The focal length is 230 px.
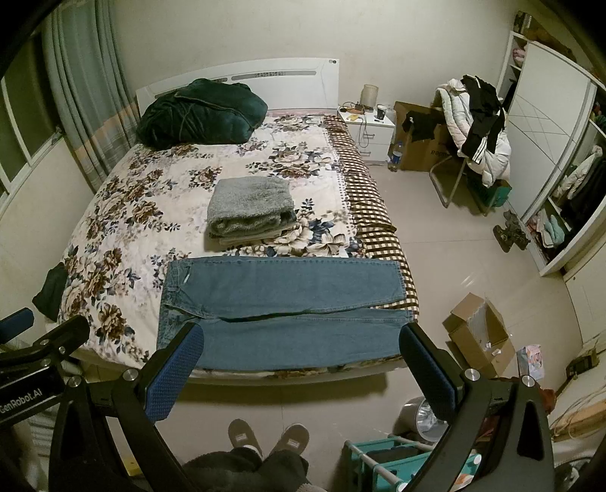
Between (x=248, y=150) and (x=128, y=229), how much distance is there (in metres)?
0.795

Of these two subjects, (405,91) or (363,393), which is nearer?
(363,393)

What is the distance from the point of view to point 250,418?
0.966m

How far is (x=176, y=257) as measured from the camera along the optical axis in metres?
0.810

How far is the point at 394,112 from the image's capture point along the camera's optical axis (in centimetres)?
170.7

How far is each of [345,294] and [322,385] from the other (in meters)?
0.623

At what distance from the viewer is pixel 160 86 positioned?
1281 mm

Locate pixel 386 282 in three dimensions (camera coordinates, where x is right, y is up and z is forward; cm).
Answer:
(30.2, -7.8, 80.3)

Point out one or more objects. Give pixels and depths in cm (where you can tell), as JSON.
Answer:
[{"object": "cardboard box", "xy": [479, 335], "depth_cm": 120.8}, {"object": "teal rack", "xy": [386, 460]}]

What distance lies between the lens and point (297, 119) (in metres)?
1.492

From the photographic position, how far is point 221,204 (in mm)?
735

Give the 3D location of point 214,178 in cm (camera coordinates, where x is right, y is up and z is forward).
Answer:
(-44.7, 41.5, 107.3)

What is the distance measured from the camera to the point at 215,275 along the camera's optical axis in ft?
2.542

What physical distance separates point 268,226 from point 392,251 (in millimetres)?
467

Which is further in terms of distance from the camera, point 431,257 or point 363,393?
point 431,257

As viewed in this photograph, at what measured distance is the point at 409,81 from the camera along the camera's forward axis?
148.1cm

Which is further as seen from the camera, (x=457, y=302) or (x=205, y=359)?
(x=457, y=302)

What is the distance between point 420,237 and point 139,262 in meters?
1.757
